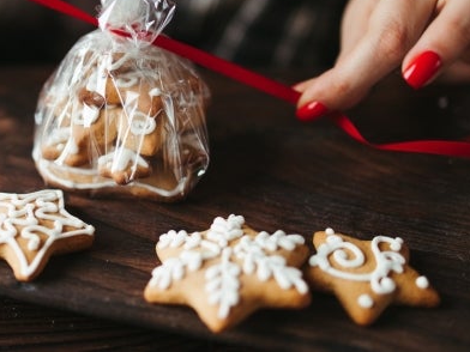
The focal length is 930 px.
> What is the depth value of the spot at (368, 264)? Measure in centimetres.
The depth is 38.0 cm.
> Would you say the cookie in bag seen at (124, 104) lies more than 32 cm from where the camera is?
Yes
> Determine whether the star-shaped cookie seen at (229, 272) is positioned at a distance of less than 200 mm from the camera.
No
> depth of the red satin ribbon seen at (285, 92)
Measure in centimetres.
That's 47.3 cm.
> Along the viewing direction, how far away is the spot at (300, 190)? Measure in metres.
Approximately 0.439 m.
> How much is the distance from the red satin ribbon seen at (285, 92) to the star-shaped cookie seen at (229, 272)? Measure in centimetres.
Around 13.7 cm.
